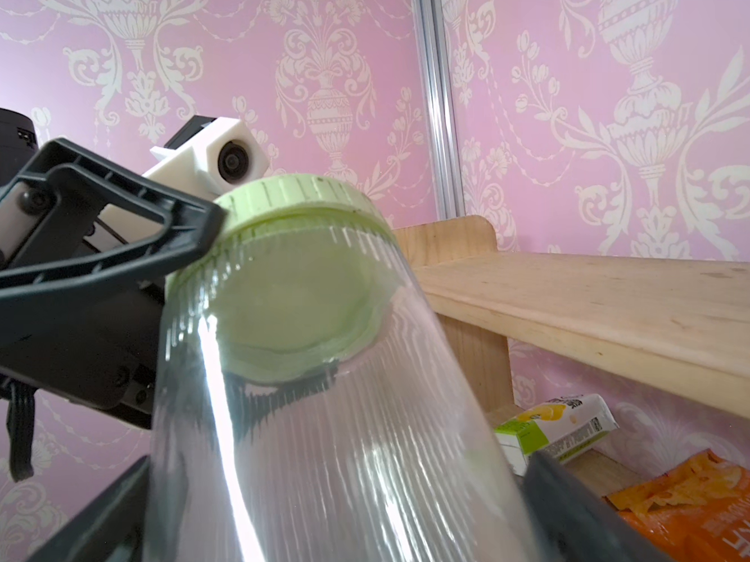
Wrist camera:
Which way should the wrist camera pan, right or left, to bring the orange snack bag seen at 706,510 to the middle of the image?
Right.
Suppose two grippers wait at opposite side edges of the image. Which one, left or right, has the shorter reach to the orange snack bag seen at 706,510?
Right.
If you covered the left half of this photo with your hand, would most of the small carton seen at 560,428 still be visible?
Yes.
